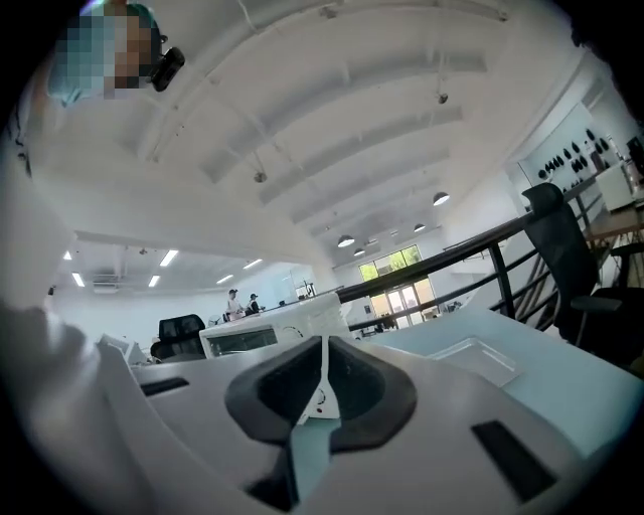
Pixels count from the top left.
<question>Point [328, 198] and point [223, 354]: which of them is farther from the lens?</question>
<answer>point [328, 198]</answer>
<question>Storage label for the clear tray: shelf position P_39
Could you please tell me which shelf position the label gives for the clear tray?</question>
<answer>The label gives shelf position P_39 for the clear tray.</answer>
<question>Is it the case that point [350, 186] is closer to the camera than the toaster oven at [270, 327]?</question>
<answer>nope</answer>
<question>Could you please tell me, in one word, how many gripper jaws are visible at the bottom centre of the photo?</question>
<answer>Two</answer>
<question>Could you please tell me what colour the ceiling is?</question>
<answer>White</answer>
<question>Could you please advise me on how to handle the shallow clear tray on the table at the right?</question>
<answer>Hold it by opposite edges and keep it level as you lift it.</answer>
